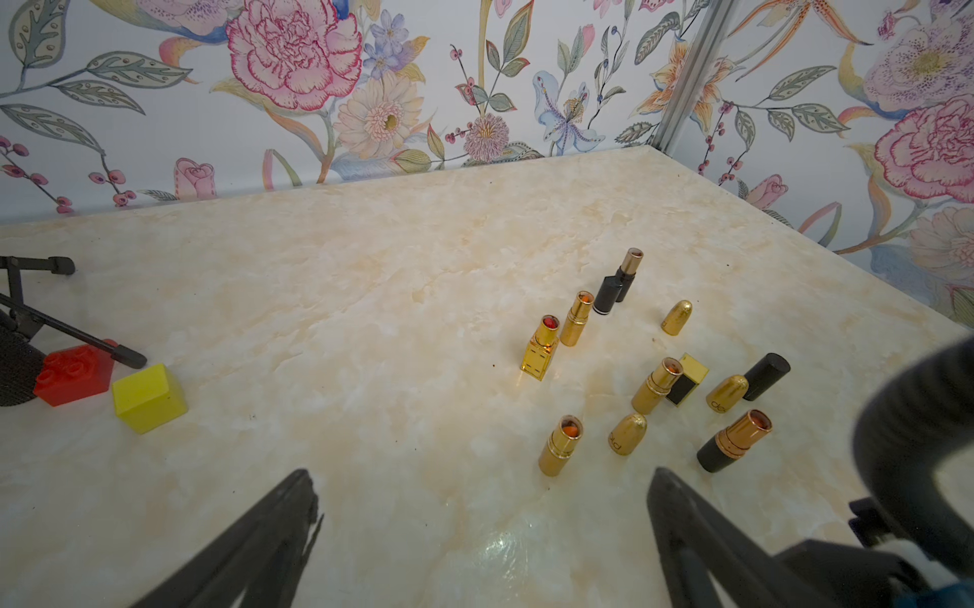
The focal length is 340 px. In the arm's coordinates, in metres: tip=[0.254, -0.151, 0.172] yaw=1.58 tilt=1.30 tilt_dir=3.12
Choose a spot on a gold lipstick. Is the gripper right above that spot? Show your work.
Gold lipstick: at (576, 319)
Where the gripper would land: (451, 597)
Error right in the picture ≈ 0.107 m
Error up in the picture ≈ 0.195 m
Picture right, in the arm's axes = (cos(yaw), sin(yaw)) = (cos(1.58), sin(1.58)) = (-0.009, 1.000)
Picture up, in the arm's axes = (-sin(yaw), cos(yaw)) = (-1.000, -0.009)
Move = error right × picture right + error up × picture up = 0.107 × (-0.009, 1.000) + 0.195 × (-1.000, -0.009) = (-0.196, 0.105) m
Target = tip + move = (0.254, -0.151) + (-0.196, 0.105) = (0.058, -0.046) m
Length of the move = √((-0.196)² + 0.105²) = 0.222 m
Lined up (within 0.02 m)? 0.222 ≥ 0.02, so no
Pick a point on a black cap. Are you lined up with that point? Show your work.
Black cap: at (769, 370)
Where the gripper would land: (451, 597)
Error right in the picture ≈ 0.277 m
Error up in the picture ≈ 0.149 m
Picture right, in the arm's axes = (cos(yaw), sin(yaw)) = (cos(1.58), sin(1.58)) = (-0.009, 1.000)
Picture up, in the arm's axes = (-sin(yaw), cos(yaw)) = (-1.000, -0.009)
Move = error right × picture right + error up × picture up = 0.277 × (-0.009, 1.000) + 0.149 × (-1.000, -0.009) = (-0.151, 0.276) m
Target = tip + move = (0.254, -0.151) + (-0.151, 0.276) = (0.103, 0.125) m
Length of the move = √((-0.151)² + 0.276²) = 0.315 m
Lined up (within 0.02 m)? 0.315 ≥ 0.02, so no
